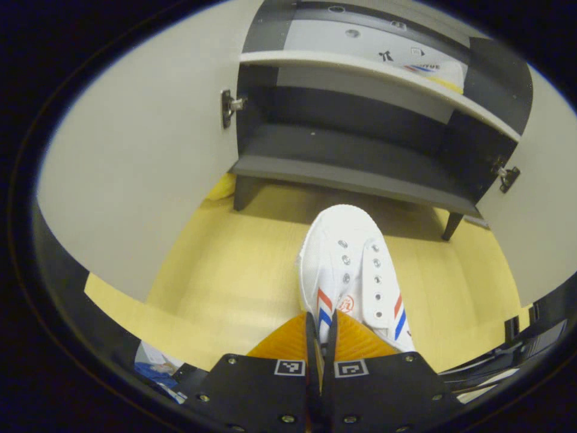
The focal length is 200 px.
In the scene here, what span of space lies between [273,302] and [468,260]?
338 mm

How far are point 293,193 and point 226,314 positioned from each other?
236 mm

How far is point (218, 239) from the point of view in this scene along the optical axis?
9.87 inches

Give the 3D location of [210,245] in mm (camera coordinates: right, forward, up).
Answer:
(-106, 243, -44)

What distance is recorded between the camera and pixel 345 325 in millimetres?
92

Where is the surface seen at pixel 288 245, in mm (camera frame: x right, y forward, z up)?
(-1, 249, -43)

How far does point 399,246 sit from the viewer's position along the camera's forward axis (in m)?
0.252

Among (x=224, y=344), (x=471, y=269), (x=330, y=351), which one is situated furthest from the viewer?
(x=471, y=269)

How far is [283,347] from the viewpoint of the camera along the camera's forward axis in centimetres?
7.7

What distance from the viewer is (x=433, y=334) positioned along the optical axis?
0.143m

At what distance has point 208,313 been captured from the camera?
0.175 meters

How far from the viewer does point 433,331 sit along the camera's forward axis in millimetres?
146

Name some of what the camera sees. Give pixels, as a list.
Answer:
- white shoe [351,264]
- shoe cabinet [351,156]

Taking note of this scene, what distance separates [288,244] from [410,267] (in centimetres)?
17.9

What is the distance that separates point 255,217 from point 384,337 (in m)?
0.240

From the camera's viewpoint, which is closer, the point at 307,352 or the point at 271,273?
the point at 307,352

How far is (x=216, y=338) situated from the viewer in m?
0.154

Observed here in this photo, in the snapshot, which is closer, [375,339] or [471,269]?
[375,339]
